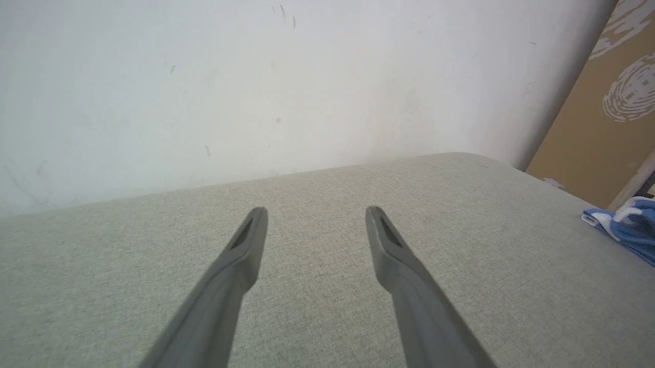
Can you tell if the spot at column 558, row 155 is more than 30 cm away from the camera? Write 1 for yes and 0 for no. 1
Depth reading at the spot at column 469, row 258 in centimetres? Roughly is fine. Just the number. 23
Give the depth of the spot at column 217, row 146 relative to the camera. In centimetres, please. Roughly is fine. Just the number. 44
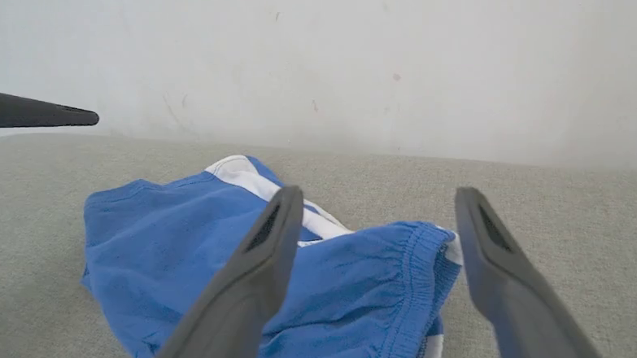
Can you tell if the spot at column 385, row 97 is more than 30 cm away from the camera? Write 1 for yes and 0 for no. 1
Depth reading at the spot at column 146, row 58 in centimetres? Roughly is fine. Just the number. 65
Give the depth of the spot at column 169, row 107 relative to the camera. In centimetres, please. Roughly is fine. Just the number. 70
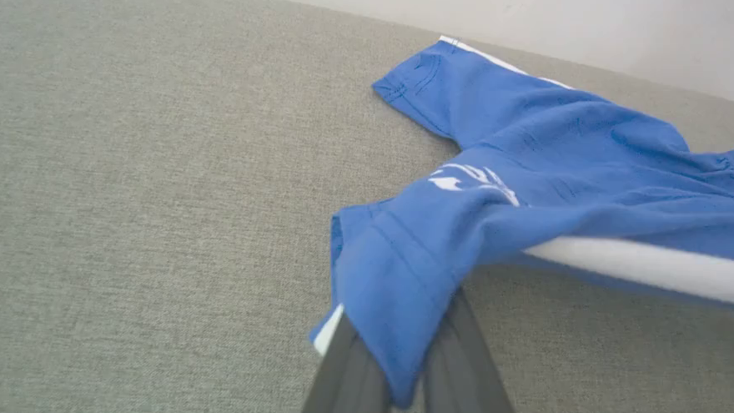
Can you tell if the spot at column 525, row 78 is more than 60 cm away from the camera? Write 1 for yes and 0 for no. 0
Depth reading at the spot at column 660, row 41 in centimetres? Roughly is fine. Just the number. 56
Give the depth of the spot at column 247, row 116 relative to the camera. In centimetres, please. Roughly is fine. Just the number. 28
